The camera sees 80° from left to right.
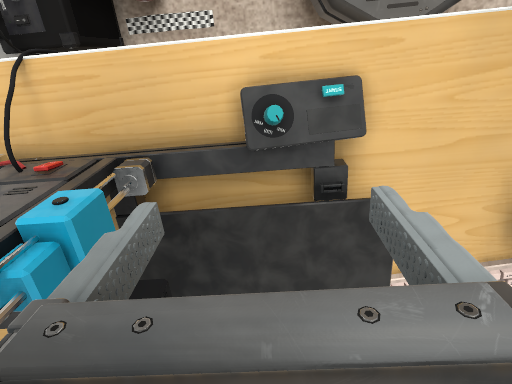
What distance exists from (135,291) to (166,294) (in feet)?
0.12

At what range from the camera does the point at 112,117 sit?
1.540 feet

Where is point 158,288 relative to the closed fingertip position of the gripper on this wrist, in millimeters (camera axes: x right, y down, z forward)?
(-120, 105, 203)

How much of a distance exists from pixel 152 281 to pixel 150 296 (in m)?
0.03

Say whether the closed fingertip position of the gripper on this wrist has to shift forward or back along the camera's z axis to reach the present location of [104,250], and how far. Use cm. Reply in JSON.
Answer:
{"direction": "back", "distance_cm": 4.1}

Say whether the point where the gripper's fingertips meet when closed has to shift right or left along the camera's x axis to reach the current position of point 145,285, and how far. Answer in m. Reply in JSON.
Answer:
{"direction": "left", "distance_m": 0.138}

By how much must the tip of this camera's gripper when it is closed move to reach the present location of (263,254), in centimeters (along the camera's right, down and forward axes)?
(0.7, 8.3, 29.6)

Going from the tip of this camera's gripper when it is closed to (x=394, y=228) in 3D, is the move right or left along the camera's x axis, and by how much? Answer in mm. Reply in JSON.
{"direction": "right", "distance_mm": 54}

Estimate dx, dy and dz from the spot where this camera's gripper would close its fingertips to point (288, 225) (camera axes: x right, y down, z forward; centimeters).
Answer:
(4.2, 3.8, 27.4)

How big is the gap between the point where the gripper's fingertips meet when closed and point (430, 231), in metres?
0.08

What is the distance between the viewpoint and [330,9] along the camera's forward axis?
2.847 ft

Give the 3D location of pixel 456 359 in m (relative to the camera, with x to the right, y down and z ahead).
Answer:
(0.037, 0.031, 0.057)

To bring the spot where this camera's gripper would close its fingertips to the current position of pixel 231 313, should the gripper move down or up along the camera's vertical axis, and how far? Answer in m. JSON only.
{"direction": "down", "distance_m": 0.018}

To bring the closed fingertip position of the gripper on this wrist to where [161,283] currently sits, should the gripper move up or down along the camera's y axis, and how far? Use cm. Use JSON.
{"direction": "down", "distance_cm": 10.2}

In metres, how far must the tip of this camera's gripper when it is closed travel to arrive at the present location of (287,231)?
0.28

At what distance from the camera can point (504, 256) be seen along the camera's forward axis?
0.56 m

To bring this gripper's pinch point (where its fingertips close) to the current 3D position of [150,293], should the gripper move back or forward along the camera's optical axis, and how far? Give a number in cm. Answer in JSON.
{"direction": "forward", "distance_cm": 19.6}

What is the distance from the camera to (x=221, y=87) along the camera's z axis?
1.468 feet

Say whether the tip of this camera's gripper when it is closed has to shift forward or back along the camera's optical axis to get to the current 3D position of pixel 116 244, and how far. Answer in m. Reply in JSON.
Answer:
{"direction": "back", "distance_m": 0.038}

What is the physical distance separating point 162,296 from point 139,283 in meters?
0.04
